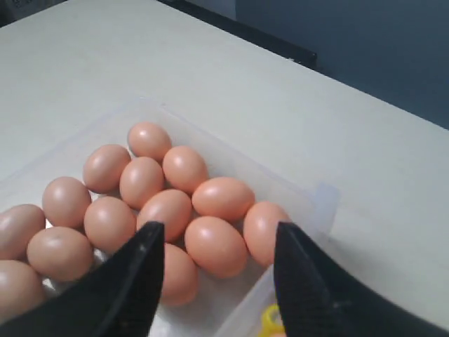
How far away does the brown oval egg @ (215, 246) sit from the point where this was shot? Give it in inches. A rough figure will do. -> 11 inches
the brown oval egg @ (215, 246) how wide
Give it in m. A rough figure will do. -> 0.06 metres
